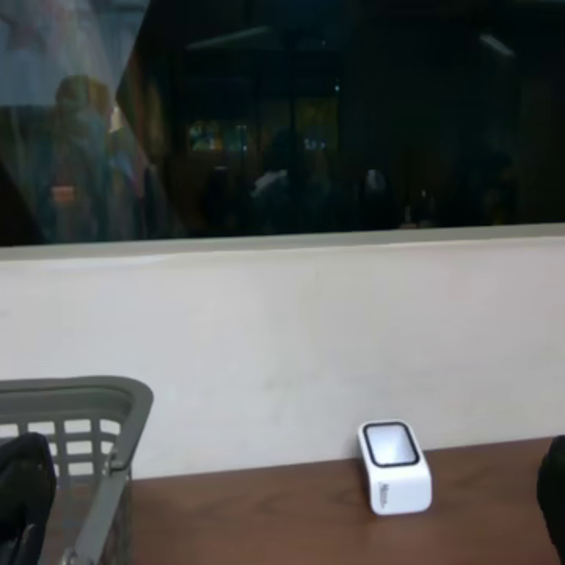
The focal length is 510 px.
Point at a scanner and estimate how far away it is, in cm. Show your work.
Location: (393, 468)
Endpoints: (389, 421), (404, 514)
Apparent span = √((404 − 389)² + (514 − 421)²) = 94 px
True span ≈ 13.2 cm
Depth = focal length × true span ÷ apparent span = 510 × 13.2 ÷ 94 = 71.6 cm
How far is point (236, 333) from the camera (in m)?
0.780
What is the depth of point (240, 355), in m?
0.788
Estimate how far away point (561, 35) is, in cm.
82.5
